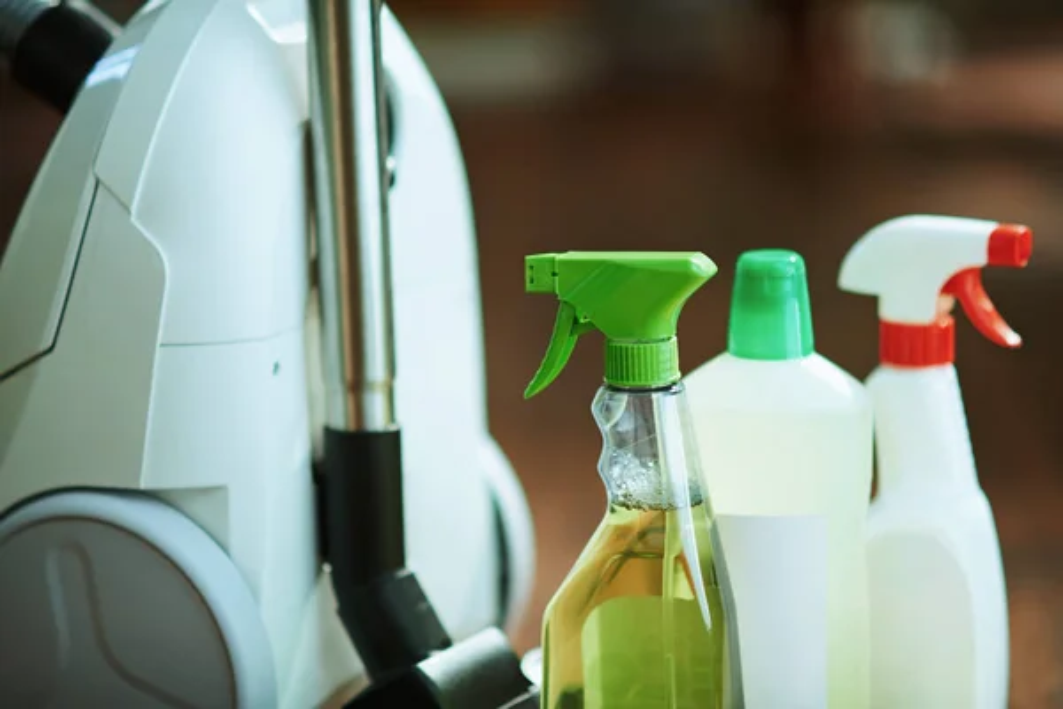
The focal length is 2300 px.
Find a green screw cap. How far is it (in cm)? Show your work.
Position in the image: (771, 307)
Endpoints: (769, 358), (773, 249)
Span in the image = sqrt((773 - 769)^2 + (358 - 249)^2) = 109 px
True span: about 5.6 cm
Depth = focal length * true span / span in the image = 2300 * 5.6 / 109 = 118.2 cm
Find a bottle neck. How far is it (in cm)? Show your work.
Position in the image: (647, 447)
Endpoints: (626, 389), (668, 507)
Span in the image = sqrt((668 - 626)^2 + (507 - 389)^2) = 125 px
True span: about 6.0 cm
Depth = focal length * true span / span in the image = 2300 * 6.0 / 125 = 110.4 cm
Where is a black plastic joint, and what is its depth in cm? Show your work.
Position in the image: (374, 553)
Endpoints: (349, 431), (399, 672)
Span in the image = sqrt((399 - 349)^2 + (672 - 431)^2) = 246 px
True span: about 13.5 cm
Depth = focal length * true span / span in the image = 2300 * 13.5 / 246 = 126.2 cm
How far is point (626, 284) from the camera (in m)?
1.084
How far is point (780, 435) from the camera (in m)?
1.167
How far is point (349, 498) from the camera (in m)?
1.257
